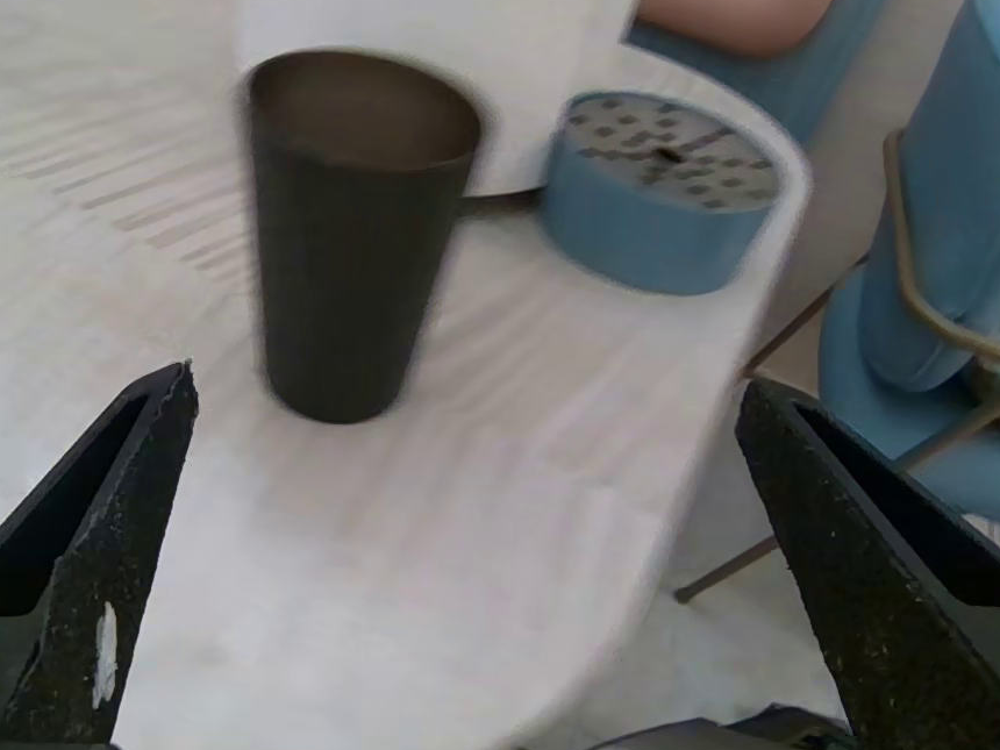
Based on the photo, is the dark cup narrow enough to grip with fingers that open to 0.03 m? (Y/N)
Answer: N.
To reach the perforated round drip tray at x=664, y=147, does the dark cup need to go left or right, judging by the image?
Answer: Right.
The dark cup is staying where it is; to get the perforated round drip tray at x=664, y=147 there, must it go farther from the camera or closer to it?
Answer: Closer.
